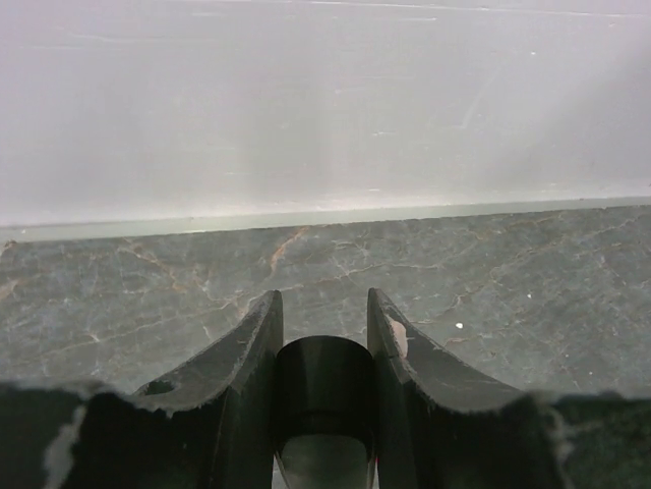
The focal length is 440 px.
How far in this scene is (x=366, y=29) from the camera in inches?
15.36

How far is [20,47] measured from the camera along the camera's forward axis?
1.168 feet

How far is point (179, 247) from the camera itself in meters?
0.486

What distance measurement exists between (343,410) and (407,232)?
1.451 ft

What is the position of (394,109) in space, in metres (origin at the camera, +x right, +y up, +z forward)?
(0.072, 0.141, 0.459)

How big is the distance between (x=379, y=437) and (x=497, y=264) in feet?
1.493

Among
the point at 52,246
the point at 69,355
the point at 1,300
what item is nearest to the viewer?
the point at 69,355

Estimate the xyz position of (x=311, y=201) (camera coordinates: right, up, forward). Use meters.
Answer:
(-0.016, 0.053, 0.538)

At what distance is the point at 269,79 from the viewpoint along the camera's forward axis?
1.351 feet

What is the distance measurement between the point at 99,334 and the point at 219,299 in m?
0.114

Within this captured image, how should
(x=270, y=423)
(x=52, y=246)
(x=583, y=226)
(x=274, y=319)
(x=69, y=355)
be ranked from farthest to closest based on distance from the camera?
(x=583, y=226), (x=52, y=246), (x=69, y=355), (x=274, y=319), (x=270, y=423)

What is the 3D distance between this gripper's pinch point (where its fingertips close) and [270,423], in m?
0.065

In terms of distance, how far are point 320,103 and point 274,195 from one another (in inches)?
5.07

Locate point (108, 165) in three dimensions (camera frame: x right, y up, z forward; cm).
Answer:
(-22.3, 8.1, 45.4)

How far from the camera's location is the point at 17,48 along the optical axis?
1.167ft

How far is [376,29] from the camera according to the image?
15.41 inches

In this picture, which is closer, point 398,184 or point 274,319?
point 274,319

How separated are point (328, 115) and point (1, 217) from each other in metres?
0.370

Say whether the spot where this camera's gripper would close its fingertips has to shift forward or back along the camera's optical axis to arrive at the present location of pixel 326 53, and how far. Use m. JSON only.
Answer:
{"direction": "forward", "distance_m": 0.252}

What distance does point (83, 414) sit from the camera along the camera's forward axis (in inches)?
1.29

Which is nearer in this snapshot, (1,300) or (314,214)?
(1,300)

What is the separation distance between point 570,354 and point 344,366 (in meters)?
0.427

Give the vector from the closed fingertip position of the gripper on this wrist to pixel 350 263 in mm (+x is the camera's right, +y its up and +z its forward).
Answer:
(28, -2, 343)

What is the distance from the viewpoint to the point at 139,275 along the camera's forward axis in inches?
18.04

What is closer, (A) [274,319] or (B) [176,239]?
(A) [274,319]

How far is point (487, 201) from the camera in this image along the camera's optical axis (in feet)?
1.898

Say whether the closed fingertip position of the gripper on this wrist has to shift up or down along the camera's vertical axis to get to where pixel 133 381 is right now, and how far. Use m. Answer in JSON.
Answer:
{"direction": "down", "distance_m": 0.102}
